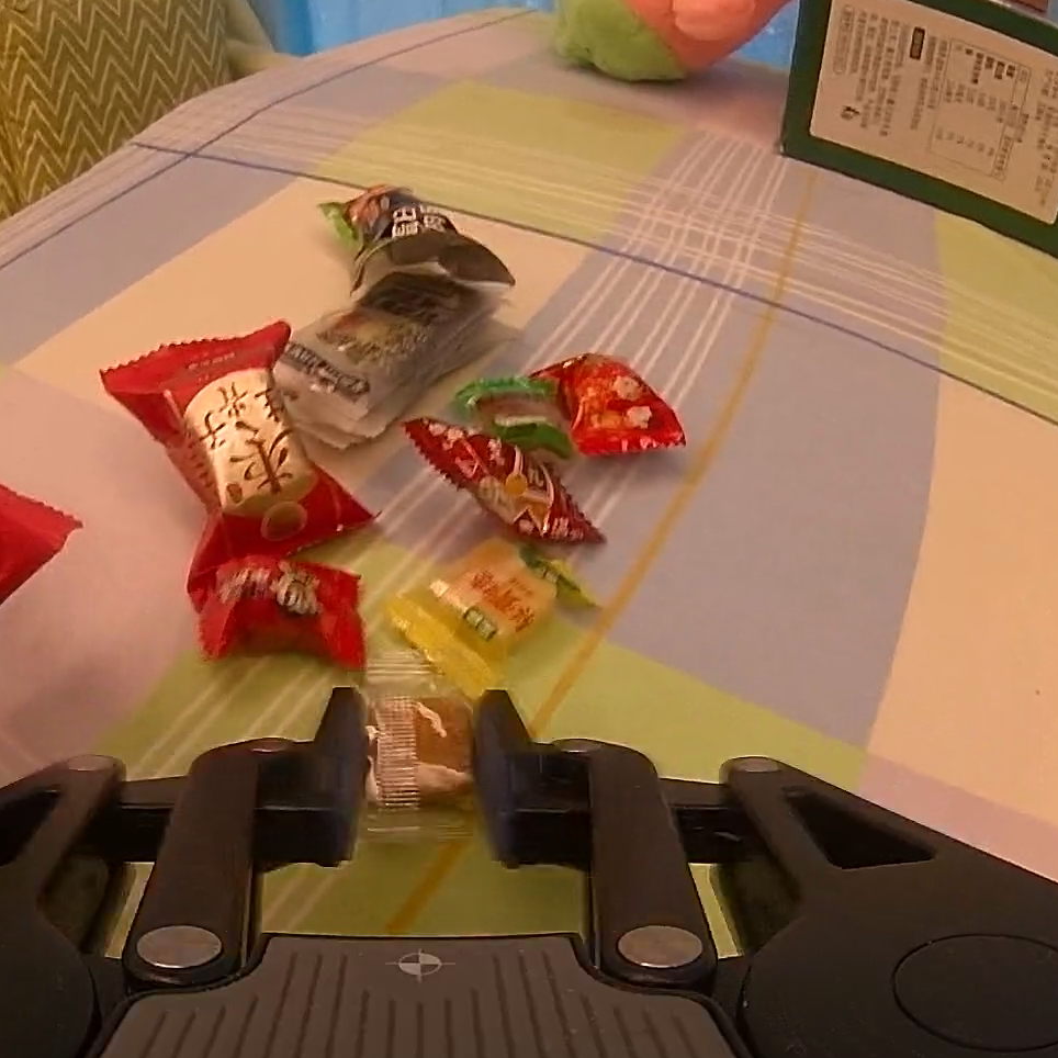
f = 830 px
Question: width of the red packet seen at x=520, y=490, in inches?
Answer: My estimate is 0.6 inches.

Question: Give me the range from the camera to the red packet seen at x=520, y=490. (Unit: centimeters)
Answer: I'd estimate 19.5 centimeters.

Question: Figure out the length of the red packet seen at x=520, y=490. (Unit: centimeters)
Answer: Probably 5.0 centimeters.

